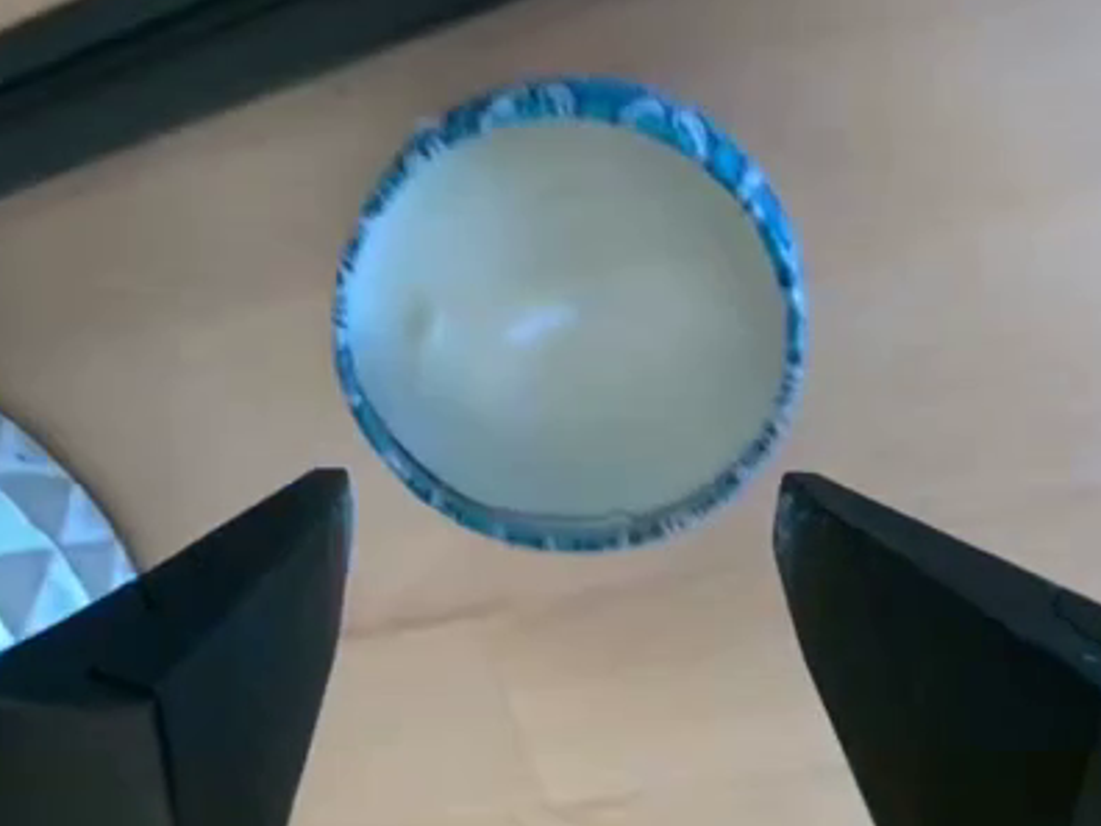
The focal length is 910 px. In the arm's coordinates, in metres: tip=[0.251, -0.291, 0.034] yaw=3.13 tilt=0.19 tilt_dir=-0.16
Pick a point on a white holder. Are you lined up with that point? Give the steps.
White holder: at (571, 315)
Spot straight below the gripper: (584, 465)
Offset right in the picture ≈ -0.003 m
Offset up in the picture ≈ 0.020 m
Picture right, in the arm's axes = (cos(yaw), sin(yaw)) = (cos(3.13), sin(3.13)) = (-1.000, 0.012)
Picture up, in the arm's axes = (-sin(yaw), cos(yaw)) = (-0.012, -1.000)
Move = offset right × picture right + offset up × picture up = -0.003 × (-1.000, 0.012) + 0.020 × (-0.012, -1.000) = (0.003, -0.020) m
Target = tip + move = (0.251, -0.291) + (0.003, -0.020) = (0.254, -0.311) m
Length of the move = √(0.003² + (-0.020)²) = 0.02022 m
Lined up (within 0.02 m)? 0.02022 ≥ 0.02, so no
